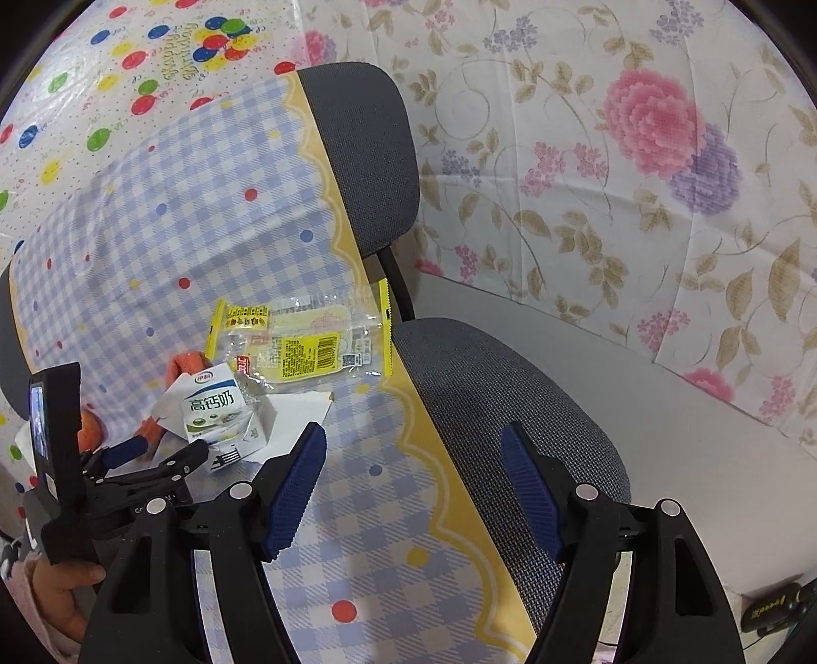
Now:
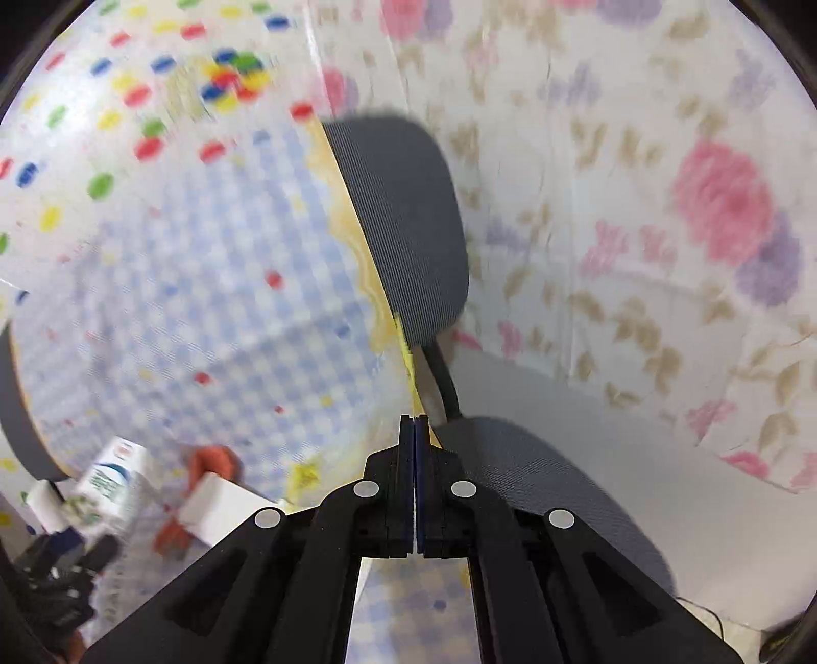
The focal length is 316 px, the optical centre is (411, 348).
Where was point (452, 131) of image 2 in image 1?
[414, 80]
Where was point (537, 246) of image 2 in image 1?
[486, 171]
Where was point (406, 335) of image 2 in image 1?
[361, 239]
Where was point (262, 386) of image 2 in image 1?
[236, 288]
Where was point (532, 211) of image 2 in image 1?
[480, 141]
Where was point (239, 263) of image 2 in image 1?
[222, 183]
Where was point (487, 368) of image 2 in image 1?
[449, 293]
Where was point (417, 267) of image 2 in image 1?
[372, 181]
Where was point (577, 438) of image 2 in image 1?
[535, 358]
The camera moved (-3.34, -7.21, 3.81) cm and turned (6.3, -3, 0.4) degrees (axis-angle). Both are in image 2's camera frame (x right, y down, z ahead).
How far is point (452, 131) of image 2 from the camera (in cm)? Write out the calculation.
Same point in image 1: (414, 80)
Lens distortion: too large to triangulate
Depth by eye ≈ 34.1 cm
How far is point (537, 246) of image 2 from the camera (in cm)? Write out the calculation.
Same point in image 1: (486, 171)
Lens distortion: too large to triangulate
Depth by eye ≈ 34.2 cm
